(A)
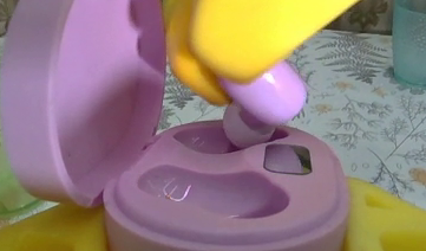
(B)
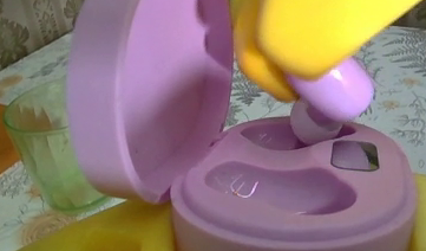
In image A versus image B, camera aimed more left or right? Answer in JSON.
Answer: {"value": "right"}
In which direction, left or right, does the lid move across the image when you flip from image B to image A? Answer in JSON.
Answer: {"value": "left"}
